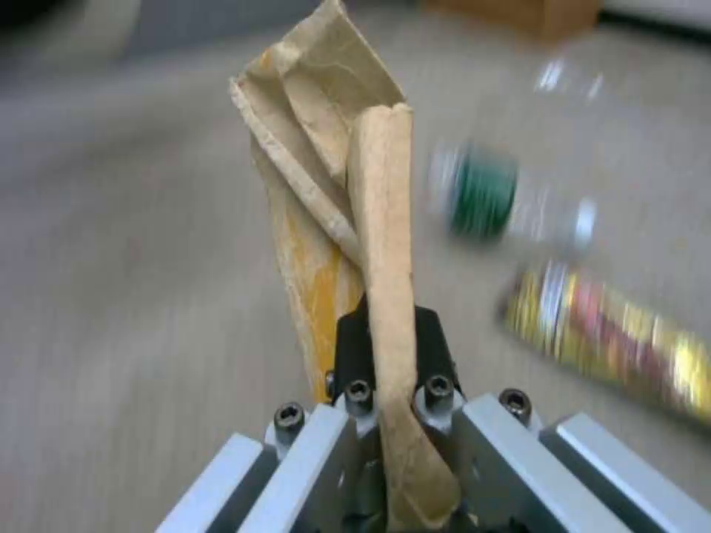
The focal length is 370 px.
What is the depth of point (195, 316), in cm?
31.2
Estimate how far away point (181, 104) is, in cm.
59.6
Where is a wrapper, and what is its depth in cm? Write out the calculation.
Position in the image: (581, 323)
Edges: (599, 379), (635, 305)
Size in pixels = √((635 - 599)² + (379 - 305)²) = 82 px
Physical size ≈ 6.9 cm
Distance from the camera = focal length × physical size / size in pixels = 370 × 6.9 / 82 = 31.1 cm
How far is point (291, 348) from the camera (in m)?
0.29
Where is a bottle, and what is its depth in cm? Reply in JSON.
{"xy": [480, 195], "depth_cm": 36.0}
